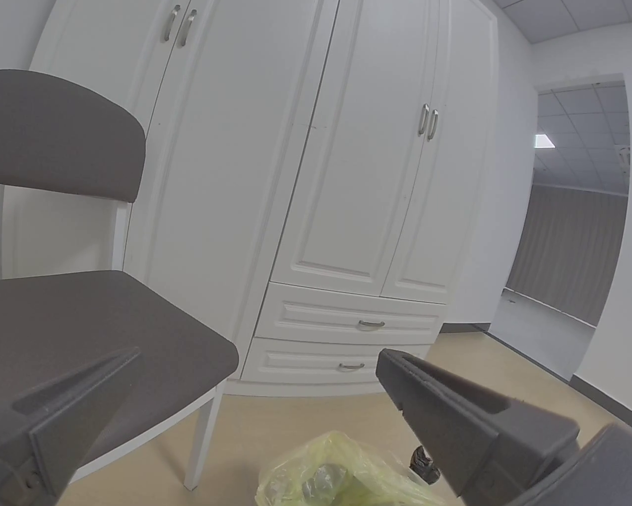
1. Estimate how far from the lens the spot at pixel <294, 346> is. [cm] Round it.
82
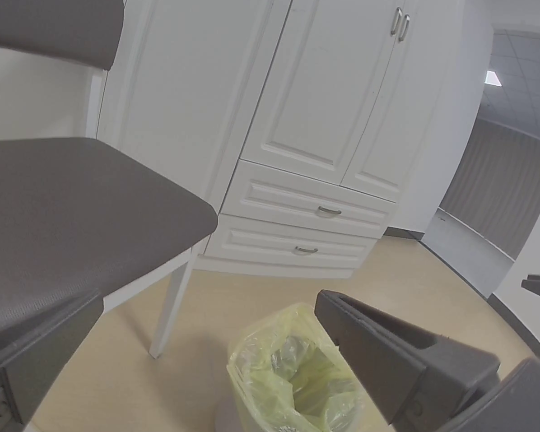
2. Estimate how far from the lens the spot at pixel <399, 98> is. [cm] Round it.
76
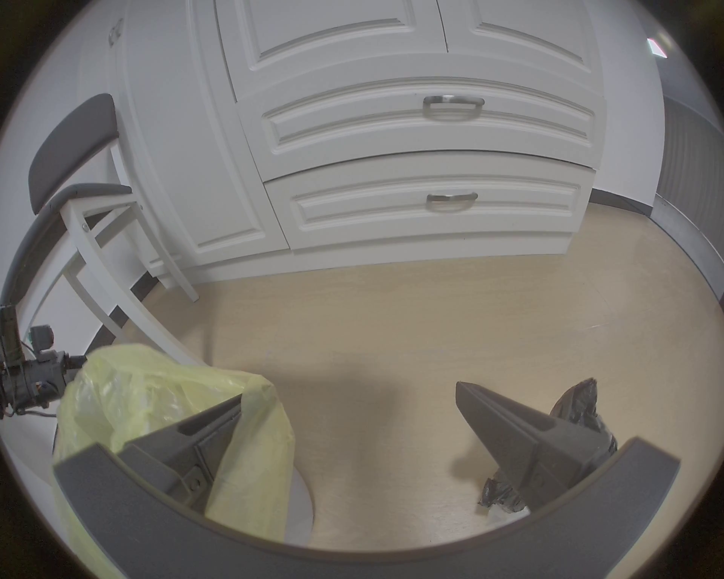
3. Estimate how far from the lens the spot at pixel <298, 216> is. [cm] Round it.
43
